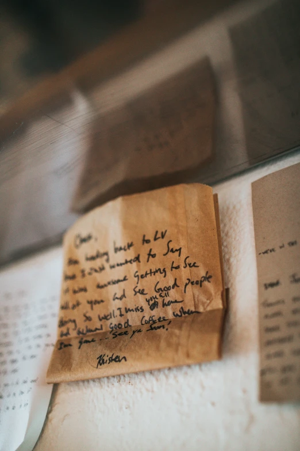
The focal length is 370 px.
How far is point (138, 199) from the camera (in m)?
0.294
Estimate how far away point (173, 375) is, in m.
0.248
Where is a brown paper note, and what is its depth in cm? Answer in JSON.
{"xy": [141, 285], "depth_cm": 27.9}
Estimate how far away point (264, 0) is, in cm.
20.0
